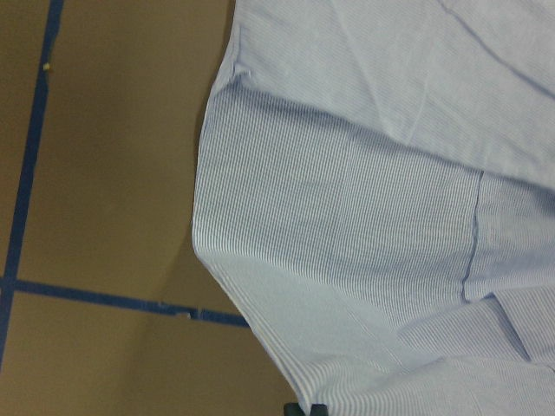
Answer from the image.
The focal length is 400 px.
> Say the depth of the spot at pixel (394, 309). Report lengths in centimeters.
37.1
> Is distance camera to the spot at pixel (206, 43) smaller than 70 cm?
Yep
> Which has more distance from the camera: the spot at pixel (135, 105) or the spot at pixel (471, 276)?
spot at pixel (471, 276)
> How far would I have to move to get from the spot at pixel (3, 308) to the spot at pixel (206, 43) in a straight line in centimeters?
26.8
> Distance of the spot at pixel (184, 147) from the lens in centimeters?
33.8
